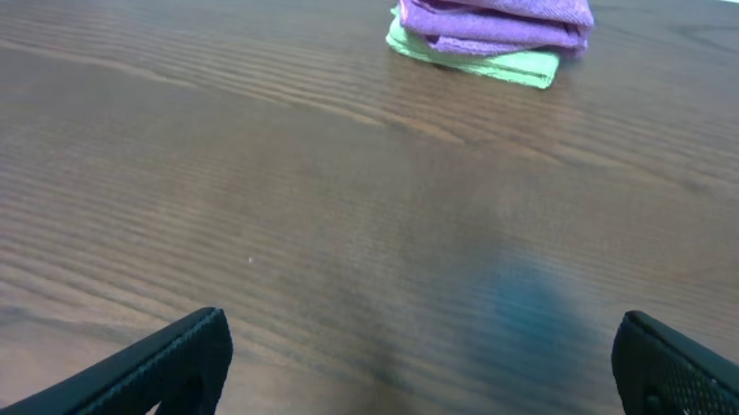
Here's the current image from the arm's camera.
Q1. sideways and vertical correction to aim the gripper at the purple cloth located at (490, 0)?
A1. 5.3 cm to the right, then 5.6 cm up

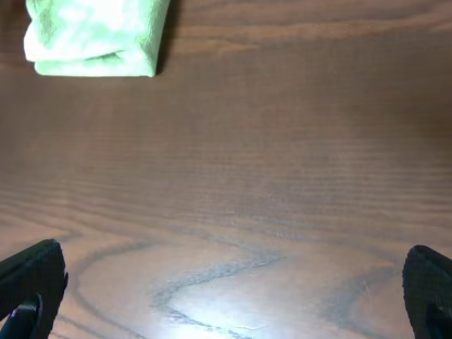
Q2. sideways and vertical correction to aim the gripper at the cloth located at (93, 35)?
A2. 13.4 cm to the left, then 2.4 cm up

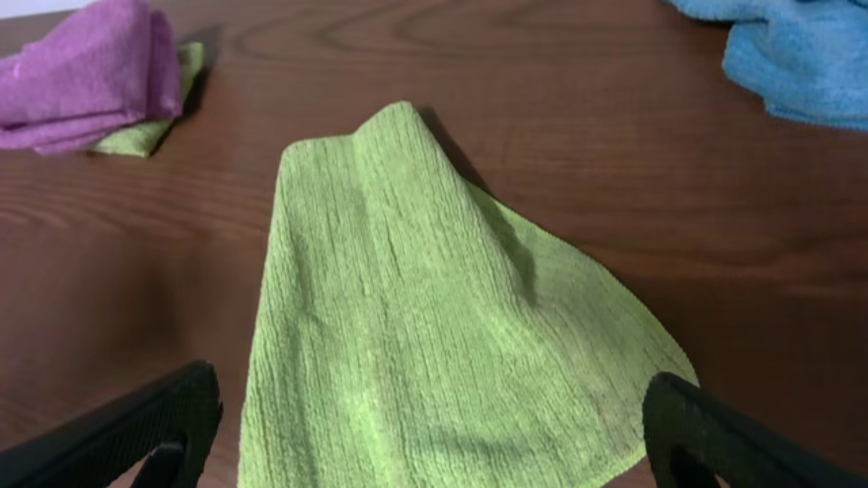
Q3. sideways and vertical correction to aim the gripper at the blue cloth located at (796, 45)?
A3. 22.7 cm to the right, then 7.0 cm up

